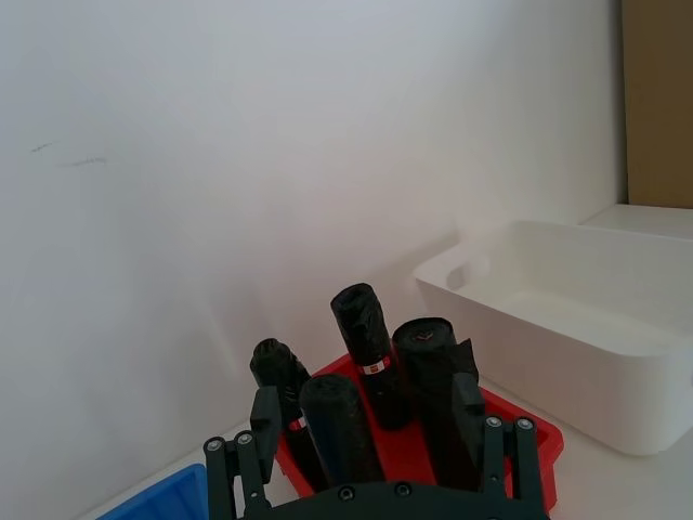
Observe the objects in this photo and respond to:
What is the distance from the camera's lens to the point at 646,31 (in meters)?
0.680

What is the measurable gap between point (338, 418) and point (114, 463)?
0.345 metres

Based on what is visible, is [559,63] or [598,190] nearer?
[559,63]

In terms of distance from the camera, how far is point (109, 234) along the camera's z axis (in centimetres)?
43.3

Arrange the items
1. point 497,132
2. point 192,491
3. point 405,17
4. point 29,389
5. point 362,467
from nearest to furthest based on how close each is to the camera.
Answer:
point 362,467, point 192,491, point 29,389, point 405,17, point 497,132

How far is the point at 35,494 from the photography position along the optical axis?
43.8 cm

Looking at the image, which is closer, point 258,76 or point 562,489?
point 562,489

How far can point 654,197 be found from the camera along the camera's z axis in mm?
760

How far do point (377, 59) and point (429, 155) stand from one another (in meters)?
0.148

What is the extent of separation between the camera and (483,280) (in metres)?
0.592

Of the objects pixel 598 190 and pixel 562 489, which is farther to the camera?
pixel 598 190

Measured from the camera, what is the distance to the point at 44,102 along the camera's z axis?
39.0cm

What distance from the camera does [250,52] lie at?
469 mm

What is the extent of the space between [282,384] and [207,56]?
0.344m

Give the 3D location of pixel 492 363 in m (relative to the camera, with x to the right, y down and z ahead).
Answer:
(0.154, 0.117, 0.456)

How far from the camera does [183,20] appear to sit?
433mm

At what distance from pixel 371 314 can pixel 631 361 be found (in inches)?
8.03

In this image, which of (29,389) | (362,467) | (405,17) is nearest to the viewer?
(362,467)

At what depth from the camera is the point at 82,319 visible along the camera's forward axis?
43.3cm

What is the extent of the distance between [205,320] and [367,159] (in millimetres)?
285

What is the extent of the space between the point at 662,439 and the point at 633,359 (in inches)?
3.75

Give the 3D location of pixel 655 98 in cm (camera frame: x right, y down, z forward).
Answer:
(51.1, -25.9, 70.2)

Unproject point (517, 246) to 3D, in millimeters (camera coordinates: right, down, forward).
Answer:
(237, -10, 597)
